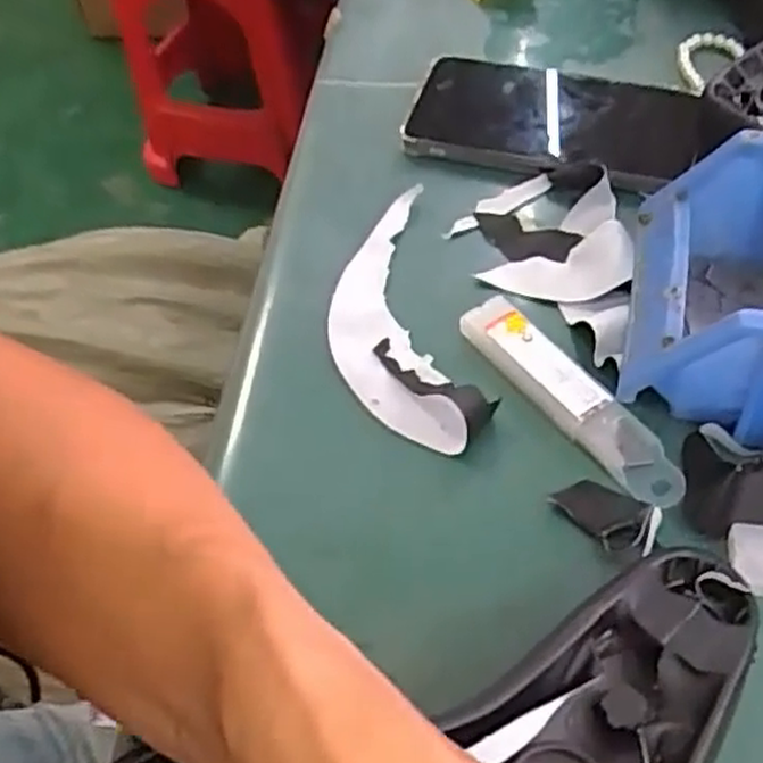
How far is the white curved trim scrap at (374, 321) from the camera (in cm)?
41.1
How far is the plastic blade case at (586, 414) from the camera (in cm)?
37.8
